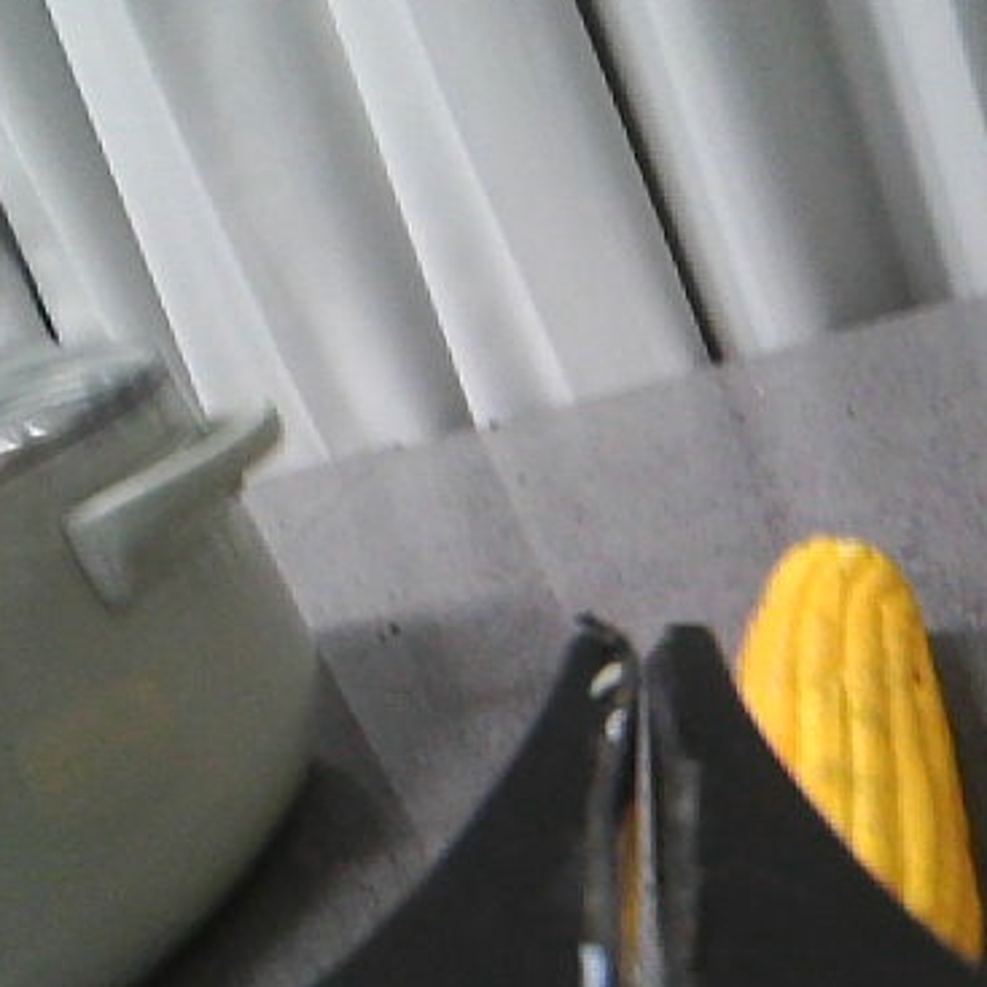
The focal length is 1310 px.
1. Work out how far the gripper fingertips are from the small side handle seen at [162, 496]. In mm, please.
243 mm
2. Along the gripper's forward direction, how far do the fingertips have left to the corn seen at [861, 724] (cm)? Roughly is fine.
12 cm
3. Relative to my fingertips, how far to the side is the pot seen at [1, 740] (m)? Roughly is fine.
0.15 m left
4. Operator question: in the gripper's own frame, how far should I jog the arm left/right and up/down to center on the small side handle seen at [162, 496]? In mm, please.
115 mm left / 76 mm down
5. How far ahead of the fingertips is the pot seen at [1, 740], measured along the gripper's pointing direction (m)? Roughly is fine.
0.16 m
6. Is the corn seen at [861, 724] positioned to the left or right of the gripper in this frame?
right
